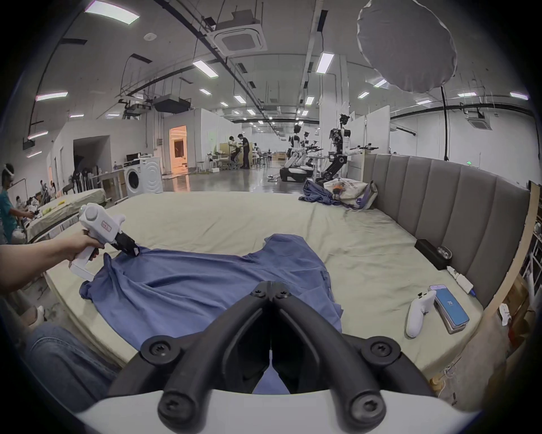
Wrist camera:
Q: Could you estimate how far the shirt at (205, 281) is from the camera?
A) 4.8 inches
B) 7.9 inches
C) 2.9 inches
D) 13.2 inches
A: D) 13.2 inches
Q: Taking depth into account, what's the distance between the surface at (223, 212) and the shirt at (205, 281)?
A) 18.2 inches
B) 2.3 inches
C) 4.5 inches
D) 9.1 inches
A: A) 18.2 inches
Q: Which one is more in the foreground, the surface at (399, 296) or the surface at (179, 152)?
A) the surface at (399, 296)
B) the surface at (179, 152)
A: A) the surface at (399, 296)
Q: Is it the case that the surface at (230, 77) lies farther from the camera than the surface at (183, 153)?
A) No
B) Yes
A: A) No
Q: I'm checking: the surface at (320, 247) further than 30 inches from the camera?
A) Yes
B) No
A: B) No
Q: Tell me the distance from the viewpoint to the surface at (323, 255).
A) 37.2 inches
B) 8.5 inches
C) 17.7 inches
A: C) 17.7 inches
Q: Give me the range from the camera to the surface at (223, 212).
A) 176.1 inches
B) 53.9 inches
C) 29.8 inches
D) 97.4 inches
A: C) 29.8 inches
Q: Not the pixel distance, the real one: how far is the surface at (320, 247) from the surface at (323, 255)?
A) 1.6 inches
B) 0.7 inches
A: A) 1.6 inches
